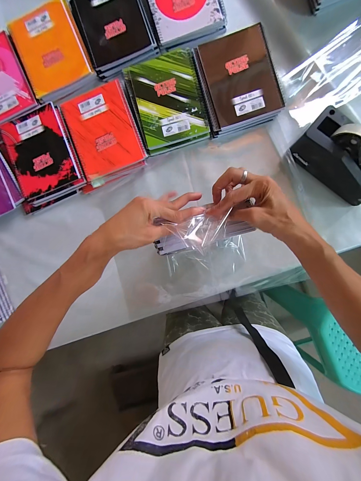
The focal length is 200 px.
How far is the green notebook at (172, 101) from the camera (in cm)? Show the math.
Edge pixels: (154, 58), (182, 145)
Actual size ≈ 21.3 cm
Apparent size = √((182 - 154)² + (145 - 58)²) = 91 px
Distance = focal length · actual size / apparent size = 200 · 21.3 / 91 = 46.8 cm
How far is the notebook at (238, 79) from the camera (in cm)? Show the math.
Edge pixels: (224, 36), (251, 127)
Actual size ≈ 21.5 cm
Apparent size = √((251 - 224)² + (127 - 36)²) = 95 px
Distance = focal length · actual size / apparent size = 200 · 21.5 / 95 = 45.3 cm
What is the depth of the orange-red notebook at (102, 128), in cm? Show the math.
Edge pixels: (85, 92), (116, 177)
Actual size ≈ 21.5 cm
Apparent size = √((116 - 85)² + (177 - 92)²) = 90 px
Distance = focal length · actual size / apparent size = 200 · 21.5 / 90 = 47.8 cm
